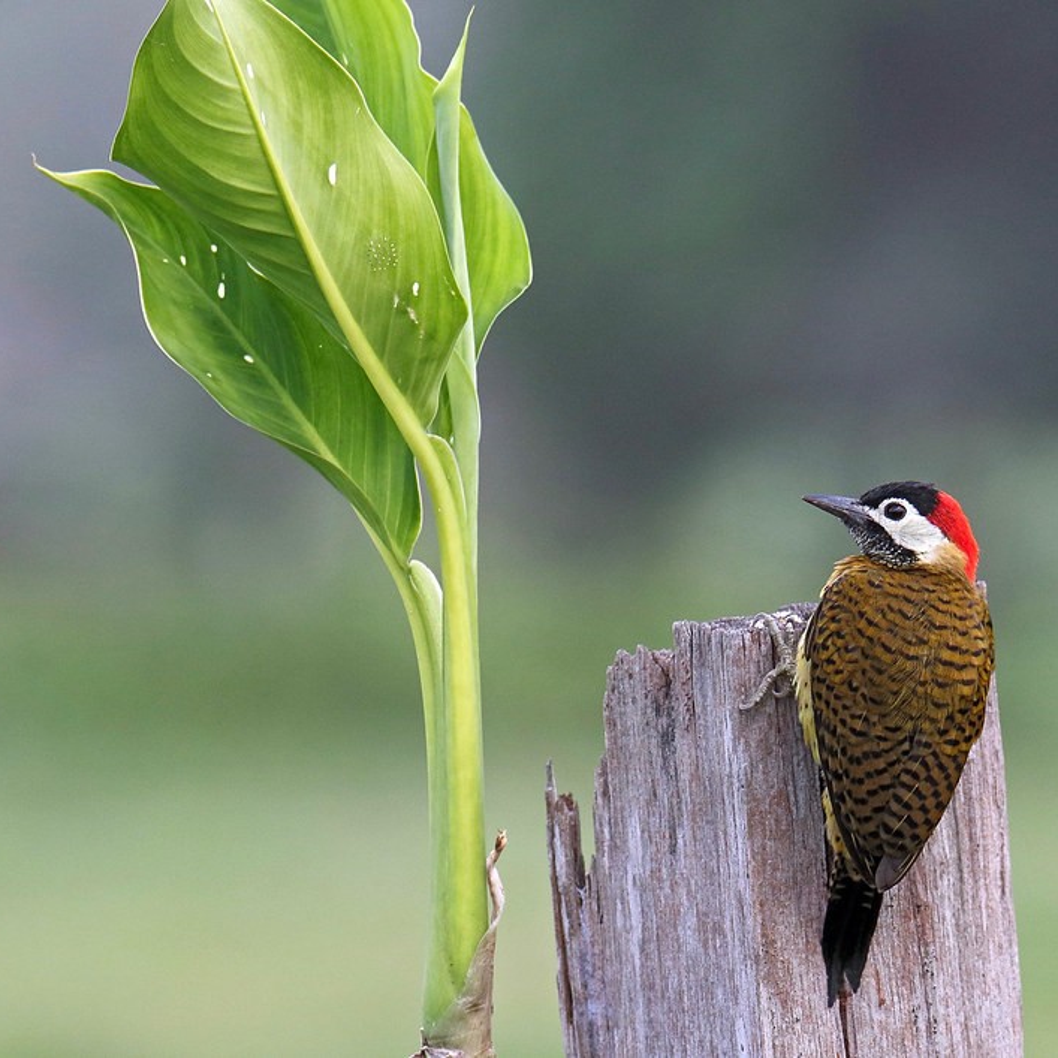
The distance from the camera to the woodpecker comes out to 74.0cm.
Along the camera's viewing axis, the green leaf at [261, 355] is 76.5cm out.
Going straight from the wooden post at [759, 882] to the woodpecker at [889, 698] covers 8.1cm.
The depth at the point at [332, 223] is 70.1cm.
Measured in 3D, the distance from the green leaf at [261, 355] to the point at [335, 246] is 7.6cm.
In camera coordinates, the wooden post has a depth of 70.1cm.
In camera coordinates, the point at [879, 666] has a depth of 74.4cm.
